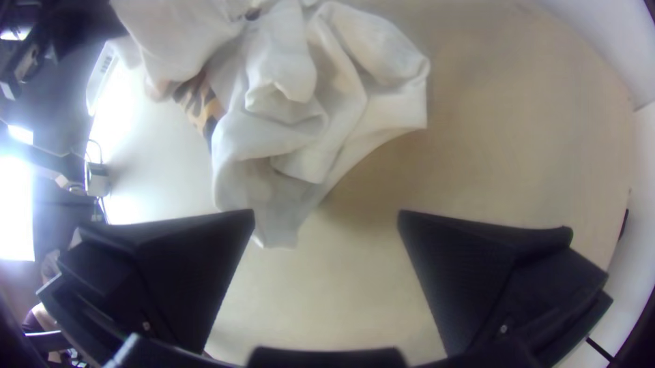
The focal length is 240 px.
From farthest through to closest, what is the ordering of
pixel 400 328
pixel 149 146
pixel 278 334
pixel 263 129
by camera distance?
1. pixel 149 146
2. pixel 278 334
3. pixel 400 328
4. pixel 263 129

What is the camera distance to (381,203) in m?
0.22

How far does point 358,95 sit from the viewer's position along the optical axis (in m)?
0.17

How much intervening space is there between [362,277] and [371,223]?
58mm

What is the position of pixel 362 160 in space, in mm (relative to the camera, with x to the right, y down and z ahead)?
(34, 4, 233)

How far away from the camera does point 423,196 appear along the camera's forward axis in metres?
0.21

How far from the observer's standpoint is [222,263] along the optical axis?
0.07m

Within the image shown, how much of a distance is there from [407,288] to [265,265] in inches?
6.31

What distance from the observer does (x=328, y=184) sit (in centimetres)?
22.9

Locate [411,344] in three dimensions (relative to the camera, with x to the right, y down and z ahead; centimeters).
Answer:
(9.4, 21.4, 18.9)

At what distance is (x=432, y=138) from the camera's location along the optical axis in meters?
0.22

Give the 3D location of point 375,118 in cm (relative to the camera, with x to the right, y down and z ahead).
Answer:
(3.8, -3.0, 18.5)

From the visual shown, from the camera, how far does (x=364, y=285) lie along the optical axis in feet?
0.70

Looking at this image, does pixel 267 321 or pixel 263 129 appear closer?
pixel 263 129

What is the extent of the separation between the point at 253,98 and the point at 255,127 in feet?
0.06

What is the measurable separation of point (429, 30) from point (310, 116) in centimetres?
19.1

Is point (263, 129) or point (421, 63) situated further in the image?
point (421, 63)

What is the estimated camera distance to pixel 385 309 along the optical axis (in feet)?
0.67

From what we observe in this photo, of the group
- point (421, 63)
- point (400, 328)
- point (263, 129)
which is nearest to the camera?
point (263, 129)

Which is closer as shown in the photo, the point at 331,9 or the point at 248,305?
the point at 331,9

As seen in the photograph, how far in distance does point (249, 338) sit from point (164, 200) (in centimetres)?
24.5

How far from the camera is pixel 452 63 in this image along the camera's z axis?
0.22m

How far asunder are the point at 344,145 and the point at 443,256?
14.3cm
